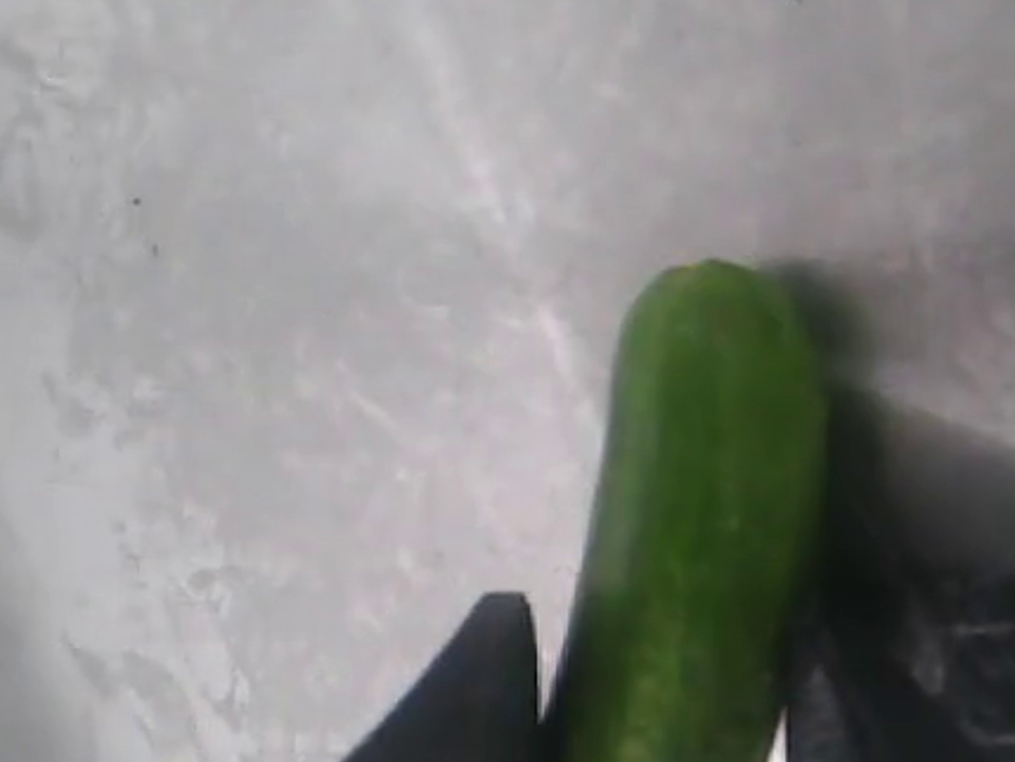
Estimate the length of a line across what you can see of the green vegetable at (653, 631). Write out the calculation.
Physical size ≈ 2.0 cm
Edges: (572, 616), (784, 656)
Size in the image = sqrt((784 - 572)^2 + (656 - 616)^2) = 216 px
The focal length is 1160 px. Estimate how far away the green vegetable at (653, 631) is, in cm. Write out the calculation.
Distance from the camera = focal length * physical size / size in the image = 1160 * 2.0 / 216 = 10.7 cm
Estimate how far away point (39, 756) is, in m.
0.19
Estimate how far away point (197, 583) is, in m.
0.18
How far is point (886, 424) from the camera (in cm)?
11.9
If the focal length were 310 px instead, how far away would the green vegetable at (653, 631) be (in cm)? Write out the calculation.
Distance from the camera = focal length * physical size / size in the image = 310 * 2.0 / 216 = 2.9 cm
